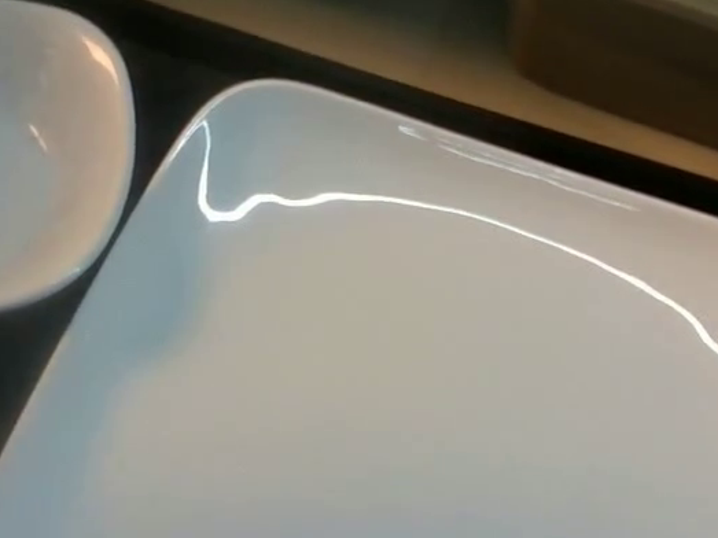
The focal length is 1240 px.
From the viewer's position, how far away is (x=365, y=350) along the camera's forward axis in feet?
1.323

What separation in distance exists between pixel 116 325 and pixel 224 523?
0.074 meters

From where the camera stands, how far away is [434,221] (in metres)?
0.431

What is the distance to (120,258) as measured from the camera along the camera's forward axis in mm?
406

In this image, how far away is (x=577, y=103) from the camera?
1.538 feet

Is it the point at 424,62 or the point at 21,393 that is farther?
the point at 424,62

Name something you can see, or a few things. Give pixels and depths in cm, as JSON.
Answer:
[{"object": "plate", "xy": [413, 452], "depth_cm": 38.8}]

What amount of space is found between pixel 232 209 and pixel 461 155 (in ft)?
0.269

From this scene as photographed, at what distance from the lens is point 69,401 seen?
38.0 centimetres

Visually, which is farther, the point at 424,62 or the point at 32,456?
the point at 424,62

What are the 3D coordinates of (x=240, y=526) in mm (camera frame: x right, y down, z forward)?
(-35, 77, 368)

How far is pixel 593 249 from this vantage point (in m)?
0.432

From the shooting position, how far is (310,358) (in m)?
0.399

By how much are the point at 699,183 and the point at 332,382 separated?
15.4cm

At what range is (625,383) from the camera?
1.345ft

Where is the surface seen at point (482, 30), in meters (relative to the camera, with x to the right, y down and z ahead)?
(0.046, -0.089, 0.481)

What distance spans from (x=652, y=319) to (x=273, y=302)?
12.7 cm
